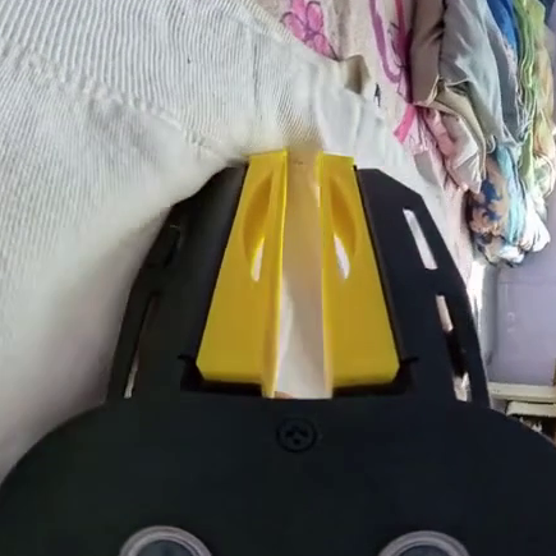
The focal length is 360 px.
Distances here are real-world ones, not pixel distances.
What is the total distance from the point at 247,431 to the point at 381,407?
0.022m

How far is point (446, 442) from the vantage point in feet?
0.175

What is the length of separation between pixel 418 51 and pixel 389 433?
20.81 inches

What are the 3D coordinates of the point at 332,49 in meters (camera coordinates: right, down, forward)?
(0.044, -0.183, 0.246)

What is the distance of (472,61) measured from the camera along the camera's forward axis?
1.389 ft

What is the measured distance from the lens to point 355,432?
57 mm

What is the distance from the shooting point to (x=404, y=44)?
0.415 m

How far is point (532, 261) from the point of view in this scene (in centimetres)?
138.2

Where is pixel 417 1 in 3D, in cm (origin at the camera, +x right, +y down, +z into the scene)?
(23.8, -45.0, 44.5)

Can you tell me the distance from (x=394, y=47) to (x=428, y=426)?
0.474 m

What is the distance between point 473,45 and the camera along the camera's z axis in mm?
412

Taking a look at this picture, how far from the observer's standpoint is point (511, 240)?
3.051 ft

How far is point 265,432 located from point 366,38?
35.7 centimetres

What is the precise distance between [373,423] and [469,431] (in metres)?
0.016

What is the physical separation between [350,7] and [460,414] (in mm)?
337

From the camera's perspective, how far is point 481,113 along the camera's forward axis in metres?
0.513

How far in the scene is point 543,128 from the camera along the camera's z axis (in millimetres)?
949

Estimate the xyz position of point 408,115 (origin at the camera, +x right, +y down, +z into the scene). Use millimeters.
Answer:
(178, -212, 427)
